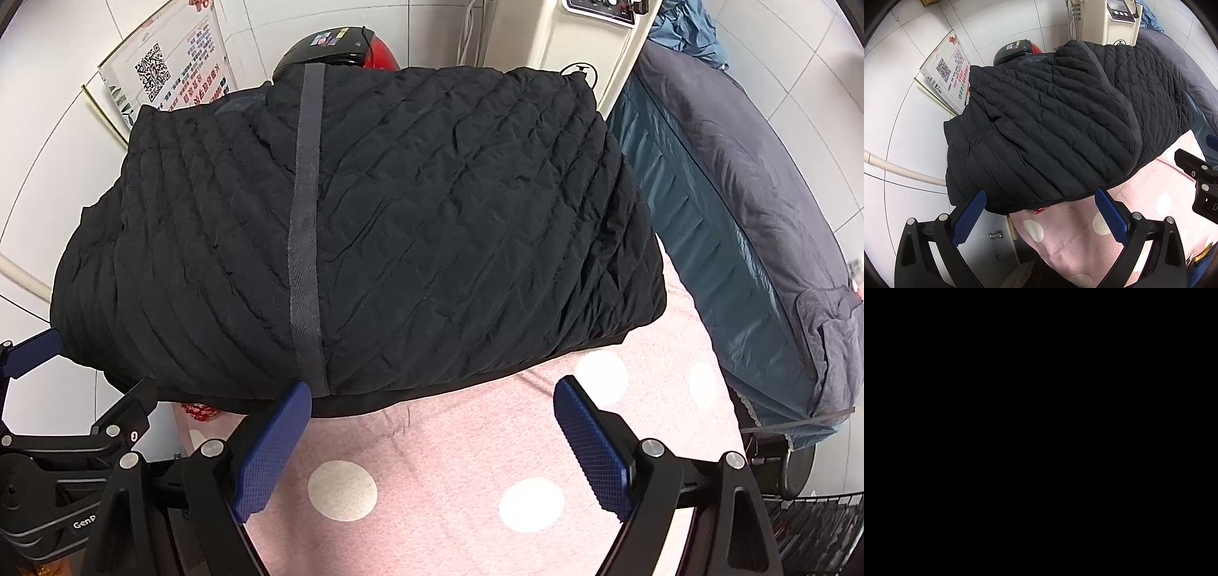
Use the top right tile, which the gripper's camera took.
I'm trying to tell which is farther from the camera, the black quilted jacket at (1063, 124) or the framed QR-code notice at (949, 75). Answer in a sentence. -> The framed QR-code notice is more distant.
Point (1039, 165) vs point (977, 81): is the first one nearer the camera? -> Yes.
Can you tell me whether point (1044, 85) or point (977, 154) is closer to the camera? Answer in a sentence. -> Point (977, 154) is closer.
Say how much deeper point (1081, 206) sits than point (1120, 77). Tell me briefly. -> Approximately 0.102 m.
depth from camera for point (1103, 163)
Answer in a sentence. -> That's 0.132 m.
